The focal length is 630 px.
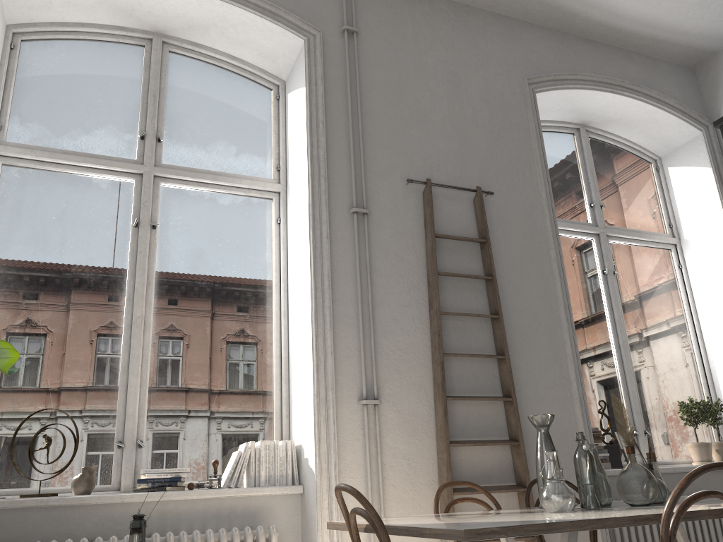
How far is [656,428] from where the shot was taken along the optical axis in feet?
16.0

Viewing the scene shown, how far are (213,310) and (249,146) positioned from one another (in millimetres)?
1205

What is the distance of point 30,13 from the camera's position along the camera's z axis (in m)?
3.87

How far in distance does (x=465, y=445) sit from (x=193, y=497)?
1.48 metres

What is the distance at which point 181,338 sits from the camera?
3.72 metres

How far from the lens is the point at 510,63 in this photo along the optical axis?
4844 millimetres

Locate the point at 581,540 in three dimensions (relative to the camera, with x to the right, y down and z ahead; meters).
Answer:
(1.31, 1.57, 3.72)

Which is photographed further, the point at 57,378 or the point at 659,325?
the point at 659,325

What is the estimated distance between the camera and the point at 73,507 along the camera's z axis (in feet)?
9.92

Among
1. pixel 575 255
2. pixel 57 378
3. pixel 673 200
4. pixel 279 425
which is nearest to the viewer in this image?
pixel 57 378

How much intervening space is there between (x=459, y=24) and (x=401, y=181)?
5.10ft

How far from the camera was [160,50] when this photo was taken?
424 cm

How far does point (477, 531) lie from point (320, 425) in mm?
1745

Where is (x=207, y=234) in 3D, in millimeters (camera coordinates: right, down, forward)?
(-978, -266, 3986)

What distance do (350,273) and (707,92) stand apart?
13.4 feet

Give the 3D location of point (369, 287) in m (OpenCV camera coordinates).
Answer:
(0.05, 0.07, 3.68)

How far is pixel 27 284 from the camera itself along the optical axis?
3.49m

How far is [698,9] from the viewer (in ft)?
16.6

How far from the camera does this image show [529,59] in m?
4.94

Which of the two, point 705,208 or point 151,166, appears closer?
point 151,166

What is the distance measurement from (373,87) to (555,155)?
6.61 feet

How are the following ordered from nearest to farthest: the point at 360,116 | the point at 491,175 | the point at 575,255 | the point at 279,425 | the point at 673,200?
the point at 279,425, the point at 360,116, the point at 491,175, the point at 575,255, the point at 673,200

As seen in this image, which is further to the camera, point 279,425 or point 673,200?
point 673,200
